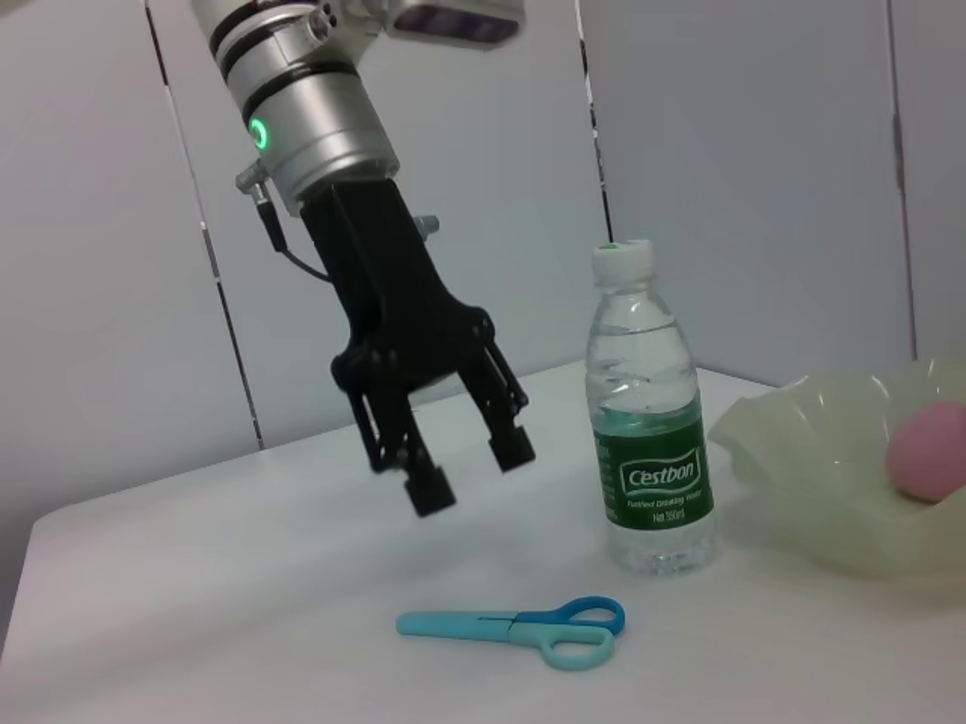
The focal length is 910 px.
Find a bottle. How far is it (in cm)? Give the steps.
Location: (642, 376)
Edge pixels: (621, 244), (669, 574)
Span in pixels = √((669 - 621)² + (574 - 244)²) = 333 px
Real span ≈ 17.9 cm
Depth = focal length × real span / span in pixels = 910 × 17.9 / 333 = 48.9 cm
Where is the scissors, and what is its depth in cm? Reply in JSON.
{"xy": [538, 629], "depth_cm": 45.6}
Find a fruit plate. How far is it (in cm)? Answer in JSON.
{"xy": [806, 444], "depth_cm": 57.6}
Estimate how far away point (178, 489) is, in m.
0.802
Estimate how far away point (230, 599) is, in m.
0.568
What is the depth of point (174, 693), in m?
0.473
